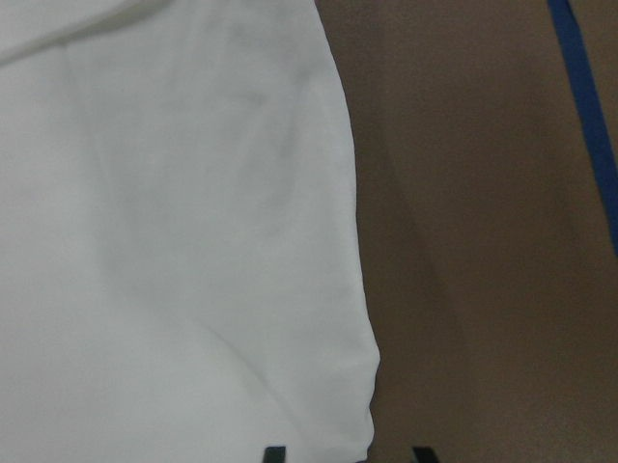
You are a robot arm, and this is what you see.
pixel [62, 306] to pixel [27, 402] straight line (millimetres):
56
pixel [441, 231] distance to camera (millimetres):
204
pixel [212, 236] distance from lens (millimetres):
214
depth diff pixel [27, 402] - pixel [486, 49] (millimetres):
34
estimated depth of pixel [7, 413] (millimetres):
232
